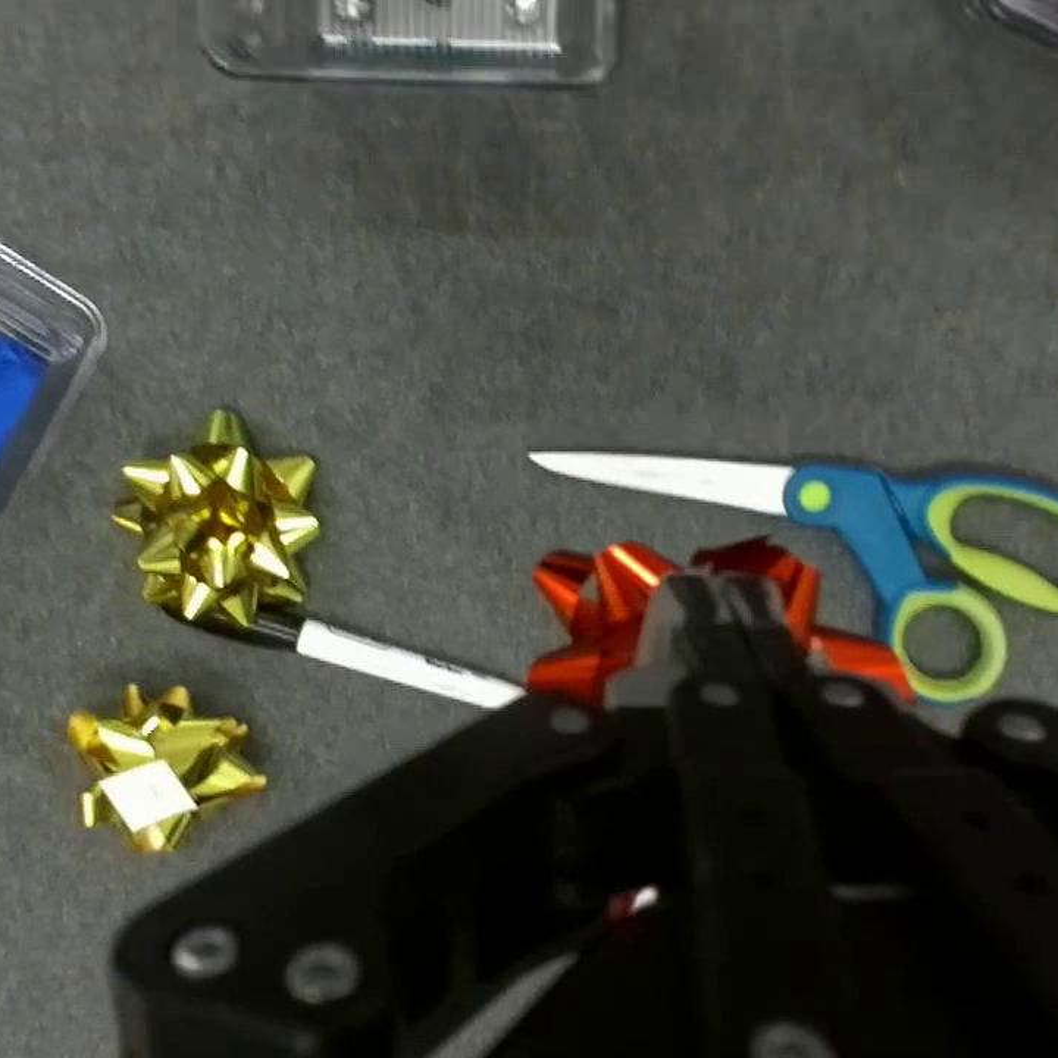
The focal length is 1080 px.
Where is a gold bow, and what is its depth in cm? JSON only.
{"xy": [221, 519], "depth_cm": 35.4}
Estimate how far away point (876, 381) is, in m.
0.353
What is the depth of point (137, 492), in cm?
35.4
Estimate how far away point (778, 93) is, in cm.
32.5
